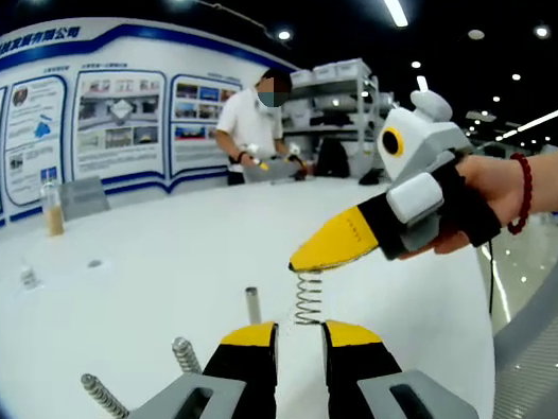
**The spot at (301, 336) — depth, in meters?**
Around 0.20 m

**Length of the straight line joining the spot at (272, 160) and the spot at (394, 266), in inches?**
Around 52 in

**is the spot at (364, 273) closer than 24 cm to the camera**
No

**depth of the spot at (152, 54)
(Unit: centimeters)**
Around 159 cm

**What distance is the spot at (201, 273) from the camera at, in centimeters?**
Around 34 cm

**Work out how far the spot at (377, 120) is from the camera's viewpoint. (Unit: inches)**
Around 115 in

